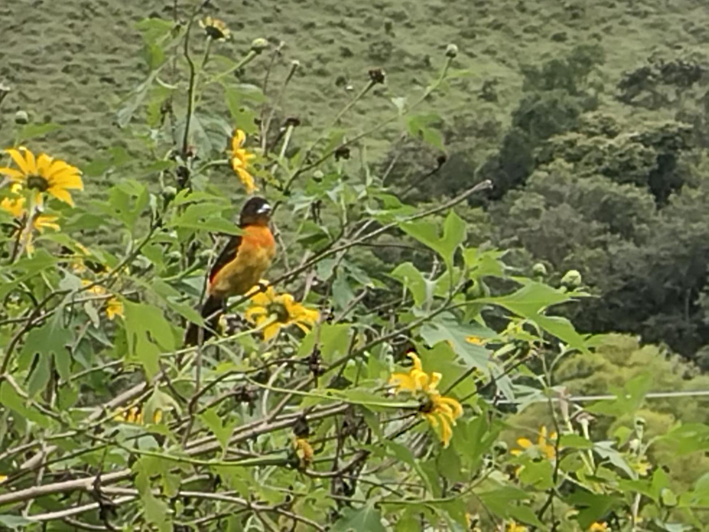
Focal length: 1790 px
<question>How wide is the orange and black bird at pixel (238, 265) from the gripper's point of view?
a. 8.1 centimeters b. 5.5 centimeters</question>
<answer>b.</answer>
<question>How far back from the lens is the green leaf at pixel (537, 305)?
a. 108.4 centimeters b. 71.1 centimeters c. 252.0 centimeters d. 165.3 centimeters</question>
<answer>d.</answer>
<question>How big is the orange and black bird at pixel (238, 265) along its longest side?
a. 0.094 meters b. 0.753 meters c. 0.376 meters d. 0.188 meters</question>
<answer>d.</answer>
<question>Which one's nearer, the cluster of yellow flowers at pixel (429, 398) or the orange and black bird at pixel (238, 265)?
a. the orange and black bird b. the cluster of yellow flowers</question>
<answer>b.</answer>
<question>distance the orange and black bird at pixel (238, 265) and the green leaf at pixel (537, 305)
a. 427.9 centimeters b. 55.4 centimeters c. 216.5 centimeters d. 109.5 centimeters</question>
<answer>b.</answer>
